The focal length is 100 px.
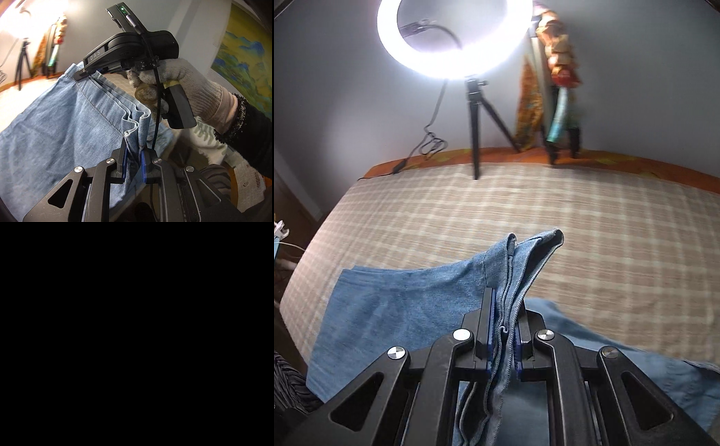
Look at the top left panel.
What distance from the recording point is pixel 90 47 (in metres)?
0.48

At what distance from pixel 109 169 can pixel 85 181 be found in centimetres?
2.2

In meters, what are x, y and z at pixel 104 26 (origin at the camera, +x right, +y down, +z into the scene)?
(-0.175, -0.506, 0.439)

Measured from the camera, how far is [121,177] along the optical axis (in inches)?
2.54

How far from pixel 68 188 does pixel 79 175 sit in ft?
0.05

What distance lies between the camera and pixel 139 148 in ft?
0.34

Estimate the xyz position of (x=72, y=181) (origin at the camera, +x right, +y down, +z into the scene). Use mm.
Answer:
(-44, 49, 53)

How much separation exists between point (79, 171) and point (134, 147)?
5.9 centimetres

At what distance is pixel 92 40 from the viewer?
455 mm

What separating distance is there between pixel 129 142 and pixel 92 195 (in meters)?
0.07

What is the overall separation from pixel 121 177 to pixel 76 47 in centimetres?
61.4

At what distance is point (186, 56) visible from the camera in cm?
96.6

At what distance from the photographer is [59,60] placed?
39.6 cm

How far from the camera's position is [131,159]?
10.5 centimetres

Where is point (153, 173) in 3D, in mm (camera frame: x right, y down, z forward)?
(15, 45, 69)

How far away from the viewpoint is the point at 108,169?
0.230 ft

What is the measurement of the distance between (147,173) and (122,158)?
0.085ft

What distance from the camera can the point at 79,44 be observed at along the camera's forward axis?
1.374 feet
